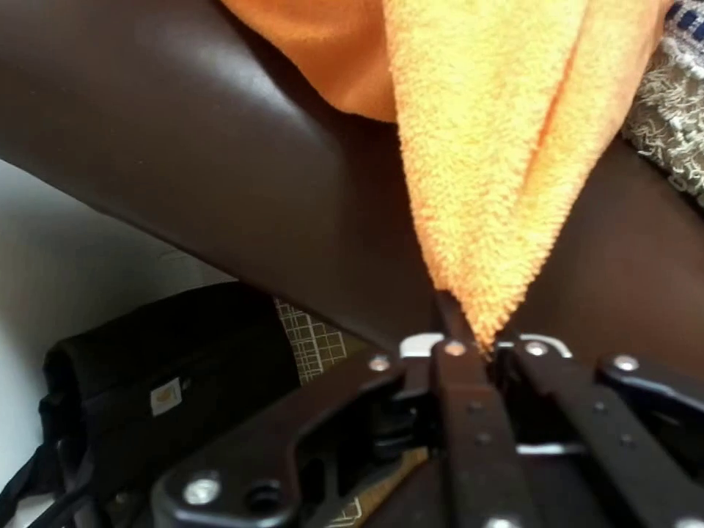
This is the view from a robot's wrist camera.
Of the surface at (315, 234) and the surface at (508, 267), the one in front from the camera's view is the surface at (508, 267).
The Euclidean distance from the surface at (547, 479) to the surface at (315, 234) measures 36.9 cm.
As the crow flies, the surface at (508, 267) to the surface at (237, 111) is 34.6 cm.
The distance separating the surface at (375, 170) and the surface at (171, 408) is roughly 42.8 cm.
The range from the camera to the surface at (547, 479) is 8.8 cm.
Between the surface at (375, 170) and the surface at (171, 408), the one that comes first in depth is the surface at (375, 170).
